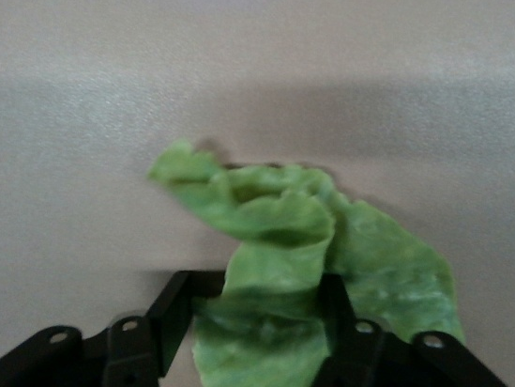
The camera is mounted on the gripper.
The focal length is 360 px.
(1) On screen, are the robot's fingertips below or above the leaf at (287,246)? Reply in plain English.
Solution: The robot's fingertips appear below the leaf at (287,246) in the frame.
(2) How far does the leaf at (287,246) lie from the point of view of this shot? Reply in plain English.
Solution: Measured from the camera, the leaf at (287,246) is 13.4cm away.
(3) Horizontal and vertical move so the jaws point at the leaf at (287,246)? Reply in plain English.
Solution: The end effector points straight at the leaf at (287,246) after shifting 1.3cm to the right and 3.5cm up.
